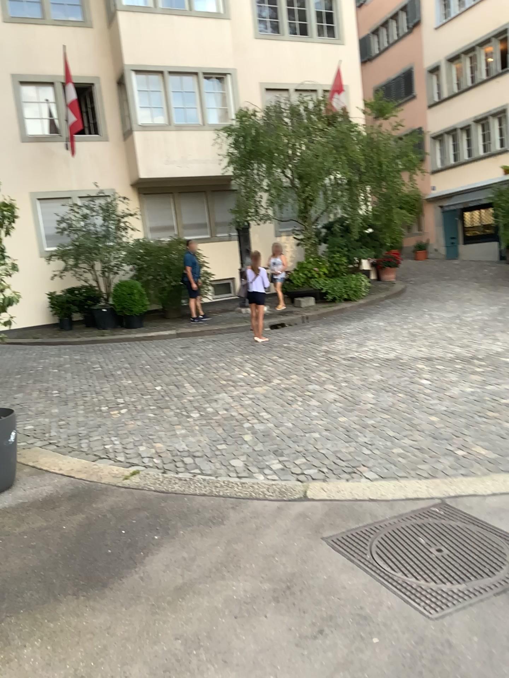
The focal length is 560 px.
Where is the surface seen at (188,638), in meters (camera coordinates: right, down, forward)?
(-0.27, 1.19, 2.22)

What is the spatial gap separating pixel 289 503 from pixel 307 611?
3.88 feet

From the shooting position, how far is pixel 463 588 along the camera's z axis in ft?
8.03

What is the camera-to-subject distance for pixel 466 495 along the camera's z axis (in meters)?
3.46

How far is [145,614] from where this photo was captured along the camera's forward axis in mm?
2402

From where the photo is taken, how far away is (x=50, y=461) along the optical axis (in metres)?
4.53

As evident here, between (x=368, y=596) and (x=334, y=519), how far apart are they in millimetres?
814

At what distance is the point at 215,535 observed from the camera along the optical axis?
312 cm

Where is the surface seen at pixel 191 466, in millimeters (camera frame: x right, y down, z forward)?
(-491, 981, 4281)

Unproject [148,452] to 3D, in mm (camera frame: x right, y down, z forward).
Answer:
(-873, 946, 4602)

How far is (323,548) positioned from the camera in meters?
2.89

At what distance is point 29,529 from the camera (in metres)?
3.34

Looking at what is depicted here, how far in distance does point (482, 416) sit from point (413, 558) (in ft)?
8.10

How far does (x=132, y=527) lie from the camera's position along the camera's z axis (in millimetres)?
3295

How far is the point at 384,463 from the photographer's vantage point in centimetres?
408

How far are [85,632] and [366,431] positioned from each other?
297cm
